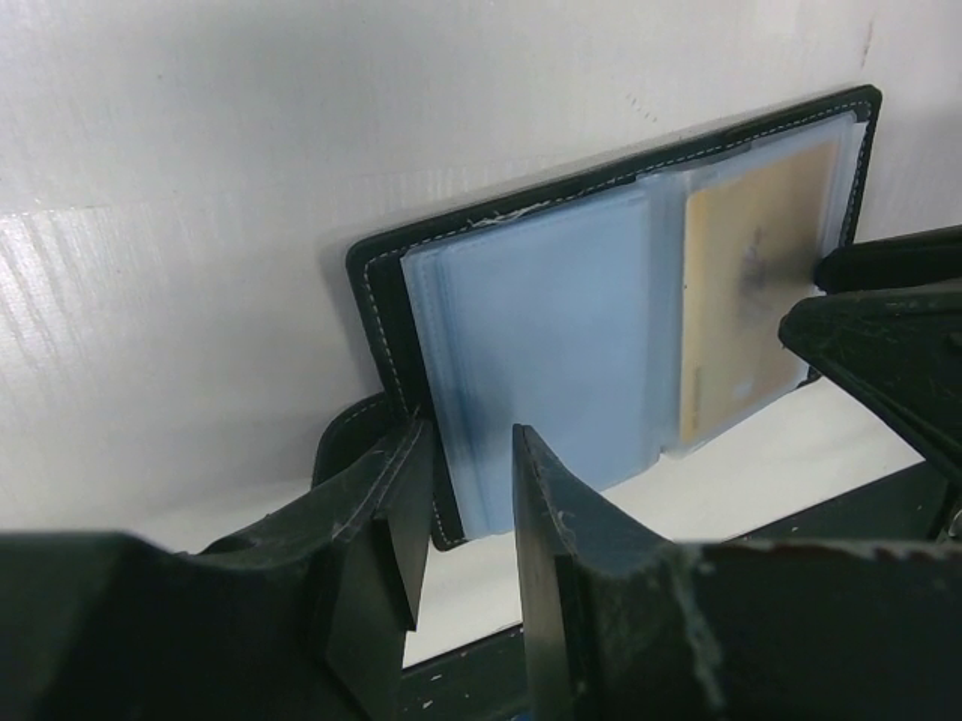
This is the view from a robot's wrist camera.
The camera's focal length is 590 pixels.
1. Which horizontal way, in image terms, does the gold card need to be moved to align with the gripper?
left
2. one word, left or right: which side of the card holder seen at (538,307) is the gold card on in the picture?
right
3. Would the fingertips move past the card holder seen at (538,307) with the gripper advancing 4 cm? Return a boolean.
true
